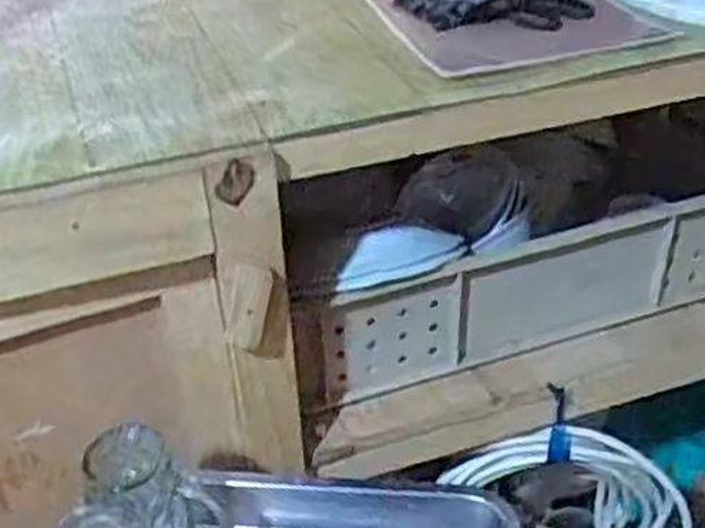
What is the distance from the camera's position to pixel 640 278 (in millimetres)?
971

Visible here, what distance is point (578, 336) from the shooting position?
964mm

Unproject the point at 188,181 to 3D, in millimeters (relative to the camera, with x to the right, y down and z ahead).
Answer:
(-116, -59, 654)

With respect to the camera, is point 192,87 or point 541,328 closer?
point 192,87

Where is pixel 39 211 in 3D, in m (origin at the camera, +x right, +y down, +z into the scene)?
(-0.216, -0.036, 0.634)

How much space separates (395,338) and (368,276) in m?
0.083

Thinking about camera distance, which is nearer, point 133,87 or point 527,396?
point 133,87

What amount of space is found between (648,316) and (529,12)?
1.162 ft

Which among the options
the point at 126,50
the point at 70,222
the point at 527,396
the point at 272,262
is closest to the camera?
the point at 70,222

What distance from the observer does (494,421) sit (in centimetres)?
92.5

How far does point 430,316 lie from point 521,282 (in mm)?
99

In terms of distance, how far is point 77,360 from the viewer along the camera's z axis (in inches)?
29.42

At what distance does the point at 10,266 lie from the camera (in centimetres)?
64.2

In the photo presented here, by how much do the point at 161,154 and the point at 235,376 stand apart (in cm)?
22.6

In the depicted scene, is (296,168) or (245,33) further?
(245,33)

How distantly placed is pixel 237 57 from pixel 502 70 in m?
0.223

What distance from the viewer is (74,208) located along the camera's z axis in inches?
25.21

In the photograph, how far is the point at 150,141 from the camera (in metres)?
0.657

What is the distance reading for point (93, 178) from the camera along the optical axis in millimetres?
639

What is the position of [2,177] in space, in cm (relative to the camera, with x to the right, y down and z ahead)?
(-24.8, -6.2, 65.1)

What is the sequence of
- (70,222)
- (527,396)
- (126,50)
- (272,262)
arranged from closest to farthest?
(70,222) < (272,262) < (126,50) < (527,396)

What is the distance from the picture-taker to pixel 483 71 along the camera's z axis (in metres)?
0.744

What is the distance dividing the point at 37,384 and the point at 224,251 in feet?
0.662
